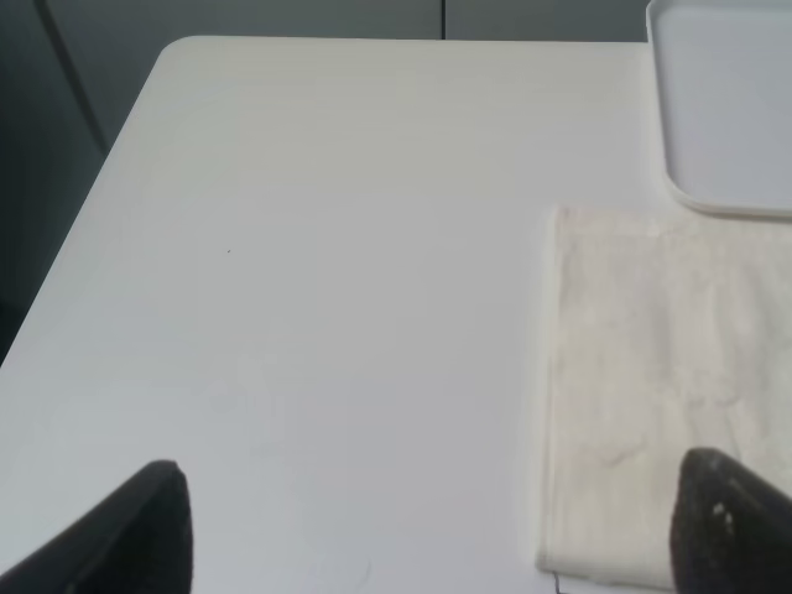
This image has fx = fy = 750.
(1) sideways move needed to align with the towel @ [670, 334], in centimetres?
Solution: The sideways correction needed to align the end effector with the towel @ [670, 334] is 16.3cm to the right.
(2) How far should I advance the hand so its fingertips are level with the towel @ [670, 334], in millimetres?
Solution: Measured along the approach axis, the fingertips are short of the towel @ [670, 334] by 315mm.
